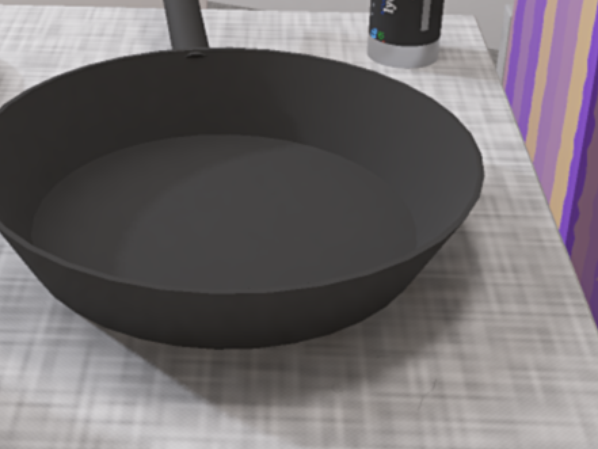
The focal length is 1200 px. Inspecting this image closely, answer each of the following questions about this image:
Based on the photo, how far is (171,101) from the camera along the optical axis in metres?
0.655

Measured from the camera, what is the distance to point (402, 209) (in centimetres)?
59.9

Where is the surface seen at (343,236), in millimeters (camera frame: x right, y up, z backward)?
(21, -6, -575)

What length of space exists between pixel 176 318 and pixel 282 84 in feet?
0.709

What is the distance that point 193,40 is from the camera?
2.188 ft

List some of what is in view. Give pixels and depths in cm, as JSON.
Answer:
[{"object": "pan", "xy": [223, 183], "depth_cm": 61.4}]

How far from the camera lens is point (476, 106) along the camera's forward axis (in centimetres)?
71.3

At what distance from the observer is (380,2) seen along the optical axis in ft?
2.434

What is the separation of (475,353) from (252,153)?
18.9 cm

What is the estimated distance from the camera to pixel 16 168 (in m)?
0.581

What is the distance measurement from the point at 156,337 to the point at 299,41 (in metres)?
0.340

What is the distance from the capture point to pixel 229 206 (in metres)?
0.595

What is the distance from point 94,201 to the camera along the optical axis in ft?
1.947

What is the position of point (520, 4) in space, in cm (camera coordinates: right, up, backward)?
(35.2, 35.1, -192.8)

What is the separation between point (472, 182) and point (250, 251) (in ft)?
0.350
